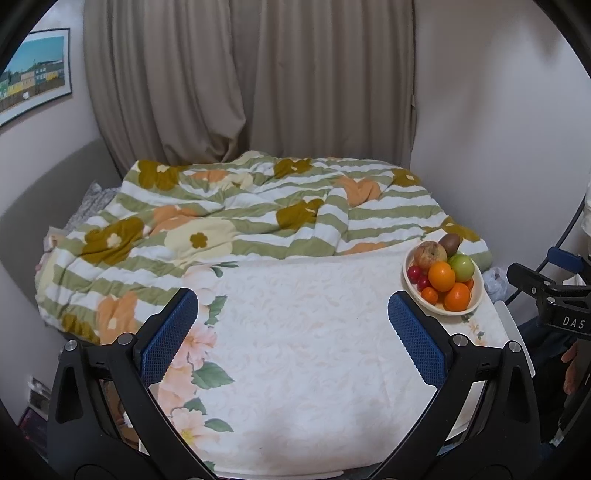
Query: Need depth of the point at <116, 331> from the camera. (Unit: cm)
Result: 49.5 cm
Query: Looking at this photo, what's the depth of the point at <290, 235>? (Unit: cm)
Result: 82.3 cm
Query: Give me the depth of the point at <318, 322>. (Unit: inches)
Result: 14.3 in
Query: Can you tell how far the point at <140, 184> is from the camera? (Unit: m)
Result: 0.942 m
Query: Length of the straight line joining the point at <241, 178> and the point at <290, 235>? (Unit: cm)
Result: 48.9 cm
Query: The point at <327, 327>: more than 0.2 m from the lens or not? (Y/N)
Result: Y
